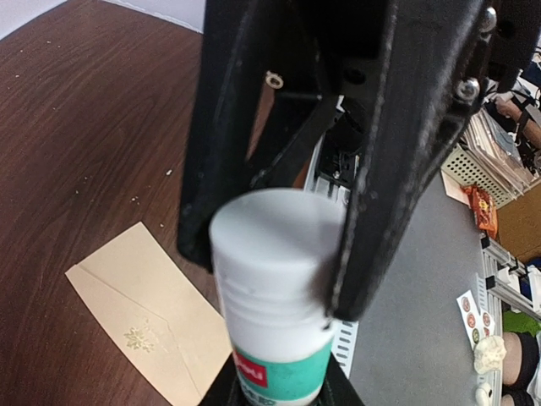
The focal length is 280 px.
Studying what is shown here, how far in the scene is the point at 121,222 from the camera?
299mm

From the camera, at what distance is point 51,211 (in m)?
0.264

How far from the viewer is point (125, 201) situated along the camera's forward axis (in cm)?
31.2

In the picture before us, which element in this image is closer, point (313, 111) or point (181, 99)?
point (313, 111)

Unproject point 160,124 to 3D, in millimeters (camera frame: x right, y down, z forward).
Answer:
(-174, -128, 382)

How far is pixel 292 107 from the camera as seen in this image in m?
0.083

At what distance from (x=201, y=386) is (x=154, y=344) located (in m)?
0.066

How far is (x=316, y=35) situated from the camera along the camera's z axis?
70 millimetres

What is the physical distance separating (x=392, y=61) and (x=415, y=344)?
46.3cm

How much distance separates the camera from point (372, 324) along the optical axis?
14.43 inches

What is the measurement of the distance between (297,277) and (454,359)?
0.538 metres

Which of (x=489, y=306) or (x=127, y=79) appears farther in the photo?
(x=489, y=306)

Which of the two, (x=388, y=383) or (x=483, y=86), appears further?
(x=388, y=383)

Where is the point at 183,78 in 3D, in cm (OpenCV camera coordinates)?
(-16.7, -23.4, 44.4)

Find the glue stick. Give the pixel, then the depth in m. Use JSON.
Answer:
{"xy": [279, 355], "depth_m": 0.048}

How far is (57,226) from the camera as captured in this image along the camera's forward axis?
26.2 centimetres

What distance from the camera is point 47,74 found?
1.102 feet

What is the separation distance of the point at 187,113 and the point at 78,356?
1.194 ft
